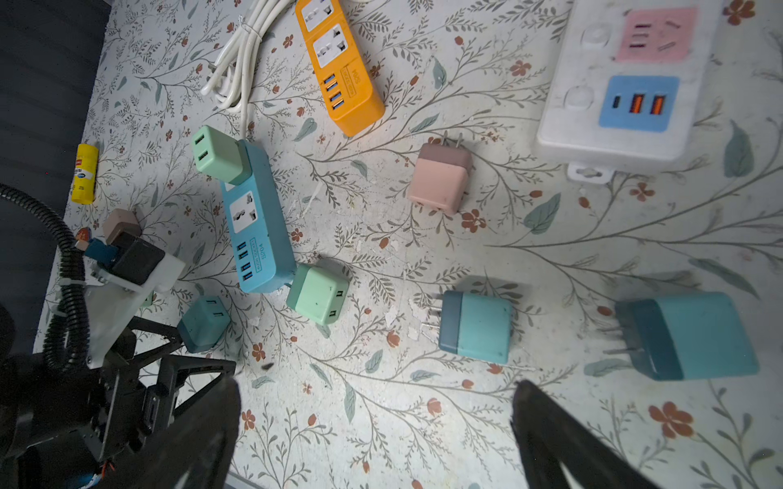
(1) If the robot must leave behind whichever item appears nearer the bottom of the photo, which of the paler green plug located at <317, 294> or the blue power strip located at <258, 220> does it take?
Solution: The blue power strip
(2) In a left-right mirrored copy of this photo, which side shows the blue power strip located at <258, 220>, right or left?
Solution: Right
